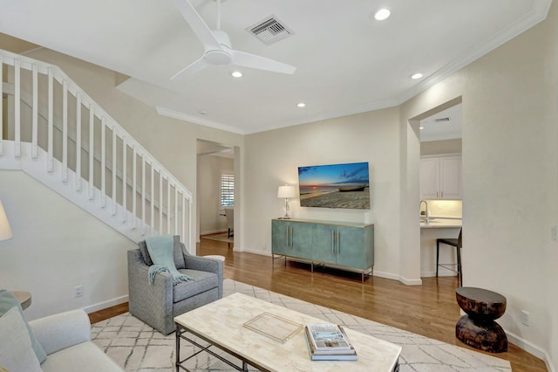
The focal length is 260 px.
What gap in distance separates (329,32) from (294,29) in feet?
1.08

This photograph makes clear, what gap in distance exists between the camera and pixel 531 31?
2.25m

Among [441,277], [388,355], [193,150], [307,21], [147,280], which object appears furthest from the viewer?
[193,150]

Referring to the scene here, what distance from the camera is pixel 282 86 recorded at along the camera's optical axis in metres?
3.64

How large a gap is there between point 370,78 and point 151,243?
3.37 m

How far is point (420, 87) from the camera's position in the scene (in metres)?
3.56

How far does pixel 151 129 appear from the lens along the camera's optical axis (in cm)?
449

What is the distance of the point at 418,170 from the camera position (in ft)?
12.9

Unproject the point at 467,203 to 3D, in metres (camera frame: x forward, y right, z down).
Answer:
(2.83, 2.07, 0.20)

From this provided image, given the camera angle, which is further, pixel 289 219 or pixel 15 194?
pixel 289 219

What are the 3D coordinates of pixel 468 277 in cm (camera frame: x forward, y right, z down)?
(282, 208, 100)

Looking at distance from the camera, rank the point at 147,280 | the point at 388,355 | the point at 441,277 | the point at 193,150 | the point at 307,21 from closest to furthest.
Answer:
the point at 388,355 → the point at 307,21 → the point at 147,280 → the point at 441,277 → the point at 193,150

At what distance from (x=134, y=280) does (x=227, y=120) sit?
3524mm

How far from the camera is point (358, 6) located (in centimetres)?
202

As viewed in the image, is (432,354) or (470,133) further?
(470,133)

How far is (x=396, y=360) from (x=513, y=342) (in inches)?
72.5

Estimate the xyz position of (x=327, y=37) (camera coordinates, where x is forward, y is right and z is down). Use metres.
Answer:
(2.43, 0.46, -1.40)

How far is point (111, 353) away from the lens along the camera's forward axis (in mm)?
2207

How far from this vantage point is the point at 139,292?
2.73m

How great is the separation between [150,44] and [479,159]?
3567 mm

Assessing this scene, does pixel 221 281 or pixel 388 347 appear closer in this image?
pixel 388 347

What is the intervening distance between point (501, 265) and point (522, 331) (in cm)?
57

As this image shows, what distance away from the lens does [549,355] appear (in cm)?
205
